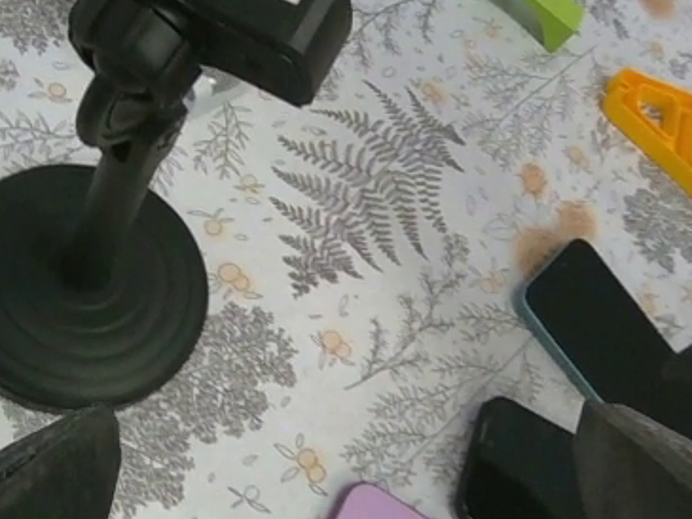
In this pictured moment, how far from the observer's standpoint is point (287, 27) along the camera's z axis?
17.2 cm

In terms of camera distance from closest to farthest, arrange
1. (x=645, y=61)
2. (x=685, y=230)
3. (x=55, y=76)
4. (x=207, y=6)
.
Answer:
(x=207, y=6), (x=55, y=76), (x=685, y=230), (x=645, y=61)

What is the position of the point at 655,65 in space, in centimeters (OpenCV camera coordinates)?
(22.7, -14.2, 60.4)

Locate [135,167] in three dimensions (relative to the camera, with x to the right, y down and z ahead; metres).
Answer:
(-0.063, -0.027, 0.247)

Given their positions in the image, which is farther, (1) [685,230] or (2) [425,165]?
(1) [685,230]

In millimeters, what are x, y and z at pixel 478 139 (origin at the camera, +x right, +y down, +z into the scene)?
(80, -72, 499)

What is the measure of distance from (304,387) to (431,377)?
7.1cm

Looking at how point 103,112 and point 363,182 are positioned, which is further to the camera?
point 363,182

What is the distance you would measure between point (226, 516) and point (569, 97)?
0.359m

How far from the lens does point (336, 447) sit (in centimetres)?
38.2

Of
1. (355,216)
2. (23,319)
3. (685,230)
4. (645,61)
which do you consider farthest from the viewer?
(645,61)

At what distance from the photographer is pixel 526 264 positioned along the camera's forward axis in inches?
18.77

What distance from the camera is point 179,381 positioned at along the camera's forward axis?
363 mm

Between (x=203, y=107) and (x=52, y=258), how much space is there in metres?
0.117

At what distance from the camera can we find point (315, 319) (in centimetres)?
40.5

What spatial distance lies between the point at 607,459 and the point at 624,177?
1.461ft

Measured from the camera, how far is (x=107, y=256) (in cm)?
31.9

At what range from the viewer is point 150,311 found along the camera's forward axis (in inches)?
13.87

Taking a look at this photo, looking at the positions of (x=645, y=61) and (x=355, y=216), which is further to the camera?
(x=645, y=61)

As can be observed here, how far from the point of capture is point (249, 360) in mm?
381

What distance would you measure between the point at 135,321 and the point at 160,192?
7.5 centimetres

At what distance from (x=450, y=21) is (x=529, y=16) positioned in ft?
0.208

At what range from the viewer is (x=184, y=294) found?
0.364 metres
